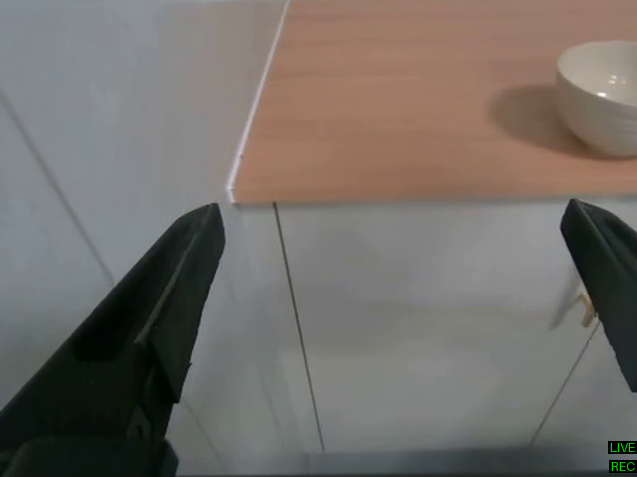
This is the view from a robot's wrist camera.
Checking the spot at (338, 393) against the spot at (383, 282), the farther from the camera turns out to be the spot at (338, 393).
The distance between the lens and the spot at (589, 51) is 17.1 in.
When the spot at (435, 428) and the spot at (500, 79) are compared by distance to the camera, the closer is the spot at (500, 79).
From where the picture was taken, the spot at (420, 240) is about 16.5 in away.
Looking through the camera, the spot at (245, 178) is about 15.7 in away.
